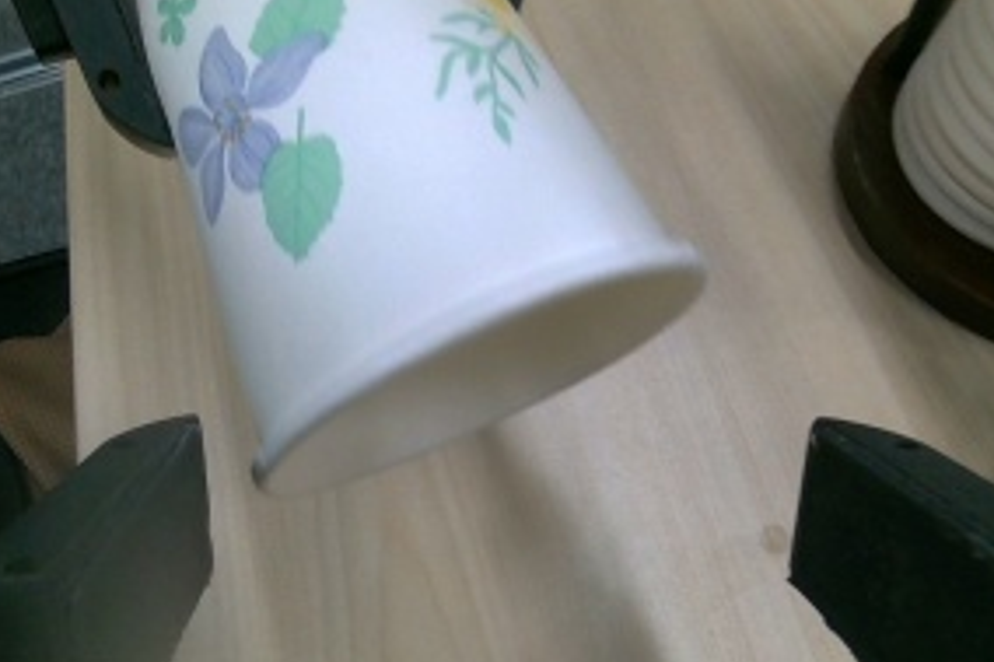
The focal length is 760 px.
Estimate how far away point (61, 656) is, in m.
0.06
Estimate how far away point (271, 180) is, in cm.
8.6
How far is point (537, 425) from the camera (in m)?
0.17
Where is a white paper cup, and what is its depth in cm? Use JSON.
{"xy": [446, 260], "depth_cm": 7.7}
